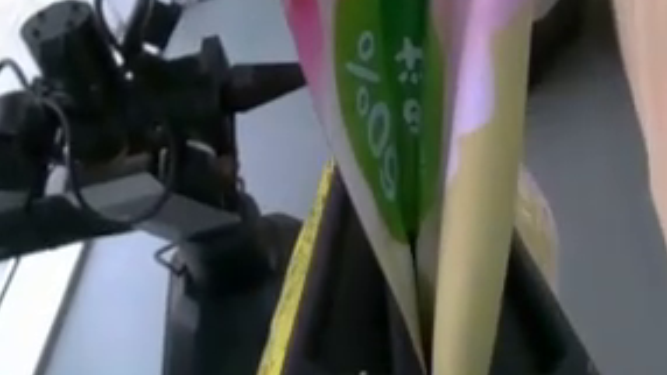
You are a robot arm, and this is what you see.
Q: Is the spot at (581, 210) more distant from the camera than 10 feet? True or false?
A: False
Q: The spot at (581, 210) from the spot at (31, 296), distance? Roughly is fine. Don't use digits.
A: Five feet
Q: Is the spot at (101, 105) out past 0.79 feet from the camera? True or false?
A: True
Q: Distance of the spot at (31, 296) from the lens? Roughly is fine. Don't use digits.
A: Seven feet
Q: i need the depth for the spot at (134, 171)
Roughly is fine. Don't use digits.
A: Two feet
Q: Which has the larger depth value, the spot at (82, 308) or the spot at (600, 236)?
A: The spot at (82, 308)
